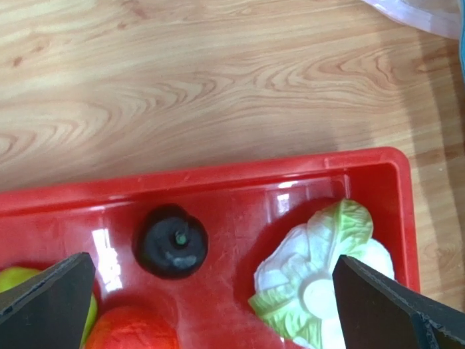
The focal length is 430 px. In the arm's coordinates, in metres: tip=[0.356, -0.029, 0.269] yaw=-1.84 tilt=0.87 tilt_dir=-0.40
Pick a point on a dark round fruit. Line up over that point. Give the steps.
Dark round fruit: at (172, 241)
Going straight down, the gripper lands at: (177, 230)
Error right in the picture: about -0.005 m
Error up in the picture: about -0.009 m
Picture right, in the arm's axes = (cos(yaw), sin(yaw)) = (cos(-1.84), sin(-1.84)) = (-0.266, -0.964)
Picture up, in the arm's axes = (-sin(yaw), cos(yaw)) = (0.964, -0.266)
Move = error right * picture right + error up * picture up = -0.005 * (-0.266, -0.964) + (-0.009) * (0.964, -0.266) = (-0.007, 0.007) m
Goal = tip + move = (0.356, -0.029) + (-0.007, 0.007) = (0.349, -0.022) m
Distance to move = sqrt((-0.007)^2 + 0.007^2) = 0.010 m
Lined up to begin with (within 0.02 m)? 0.010 < 0.02, so yes
